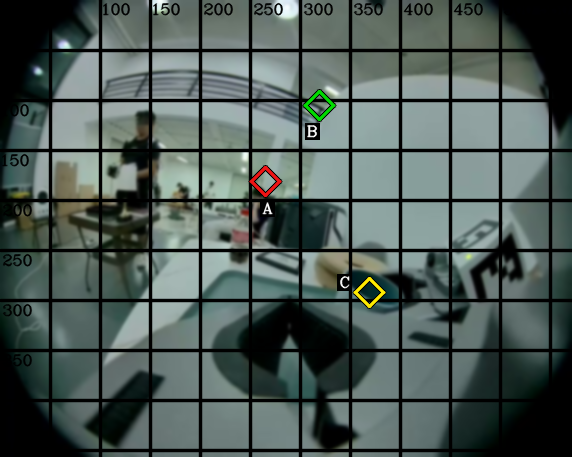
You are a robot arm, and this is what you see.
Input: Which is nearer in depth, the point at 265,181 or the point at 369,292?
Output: the point at 369,292
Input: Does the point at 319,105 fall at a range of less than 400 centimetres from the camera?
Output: yes
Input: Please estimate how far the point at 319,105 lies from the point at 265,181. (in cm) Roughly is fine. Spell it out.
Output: two hundred thirty-eight centimetres
